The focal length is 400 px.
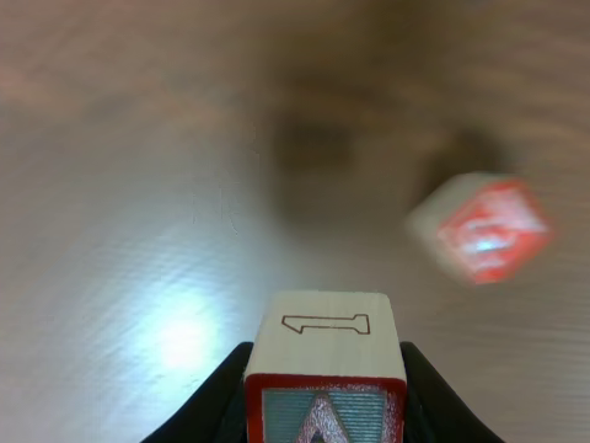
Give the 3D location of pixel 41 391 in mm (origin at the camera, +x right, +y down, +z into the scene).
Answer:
(-108, 73, 176)

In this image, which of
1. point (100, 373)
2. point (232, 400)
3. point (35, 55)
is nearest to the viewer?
point (232, 400)

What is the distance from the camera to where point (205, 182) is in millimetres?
164

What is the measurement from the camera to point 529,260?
17.4cm

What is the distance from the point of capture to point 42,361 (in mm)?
174

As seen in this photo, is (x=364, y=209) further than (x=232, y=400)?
Yes

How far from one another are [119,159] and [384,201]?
108 millimetres

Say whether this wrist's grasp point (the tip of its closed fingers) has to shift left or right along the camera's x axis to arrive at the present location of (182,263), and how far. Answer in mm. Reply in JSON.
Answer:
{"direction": "left", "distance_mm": 52}

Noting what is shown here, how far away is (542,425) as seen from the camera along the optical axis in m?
0.189

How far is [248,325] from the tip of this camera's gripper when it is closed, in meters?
0.084

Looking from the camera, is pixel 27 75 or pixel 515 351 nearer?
pixel 27 75

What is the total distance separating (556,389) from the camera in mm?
186

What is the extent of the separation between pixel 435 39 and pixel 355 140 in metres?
0.052

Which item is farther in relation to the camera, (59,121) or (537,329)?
(537,329)

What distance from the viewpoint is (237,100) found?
0.521 ft

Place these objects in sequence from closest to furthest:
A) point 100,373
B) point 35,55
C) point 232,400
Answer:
point 232,400
point 35,55
point 100,373

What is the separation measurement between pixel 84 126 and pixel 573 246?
21.5 centimetres

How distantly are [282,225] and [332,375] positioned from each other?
0.331 ft

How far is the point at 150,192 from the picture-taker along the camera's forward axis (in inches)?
6.44

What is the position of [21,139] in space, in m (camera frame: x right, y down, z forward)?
(-0.104, -0.031, 0.159)

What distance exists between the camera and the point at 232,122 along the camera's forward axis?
16.0cm

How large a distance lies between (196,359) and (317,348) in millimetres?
114

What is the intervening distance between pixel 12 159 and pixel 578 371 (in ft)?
0.876

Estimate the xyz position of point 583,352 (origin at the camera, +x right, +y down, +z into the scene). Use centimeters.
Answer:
(14.0, 6.4, 18.3)

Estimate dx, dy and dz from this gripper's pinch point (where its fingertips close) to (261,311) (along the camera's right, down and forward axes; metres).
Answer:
(-0.020, 0.005, 0.078)

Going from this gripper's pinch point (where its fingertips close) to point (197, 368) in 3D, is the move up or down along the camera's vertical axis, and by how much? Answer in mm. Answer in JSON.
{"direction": "down", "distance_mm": 30}

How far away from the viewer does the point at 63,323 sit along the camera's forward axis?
0.171 metres
